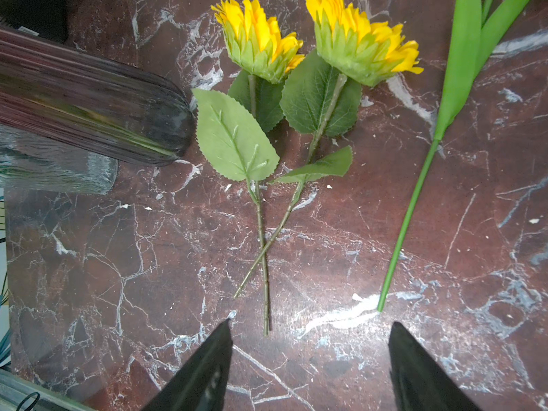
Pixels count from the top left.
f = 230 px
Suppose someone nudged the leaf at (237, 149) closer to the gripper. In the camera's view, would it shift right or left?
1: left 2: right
2
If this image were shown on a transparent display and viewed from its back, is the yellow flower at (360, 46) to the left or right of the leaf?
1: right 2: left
2
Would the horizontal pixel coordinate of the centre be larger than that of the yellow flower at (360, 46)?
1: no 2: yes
1
